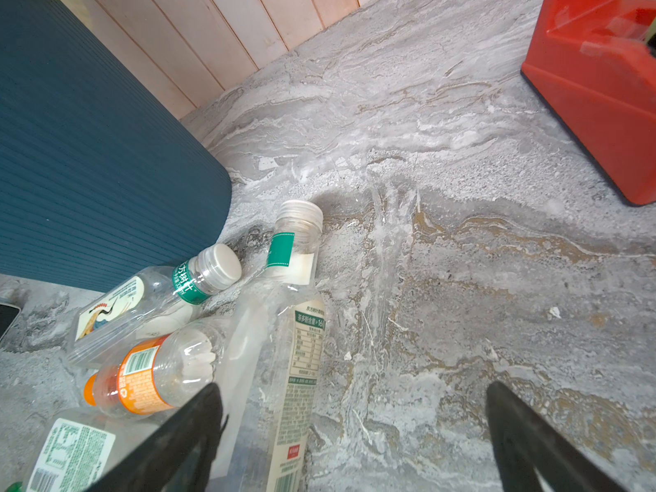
I need to know whether the orange-label bottle at (140, 396) is less than 10 cm from the hand's fingertips. Return a boolean.

False

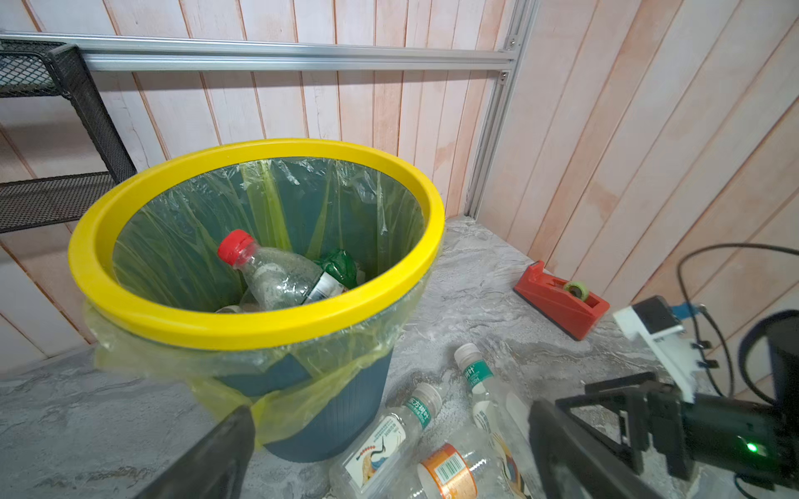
I need to know whether the red cap at (239, 240) is less than 10 cm from the hand's fingertips. Return a boolean.

False

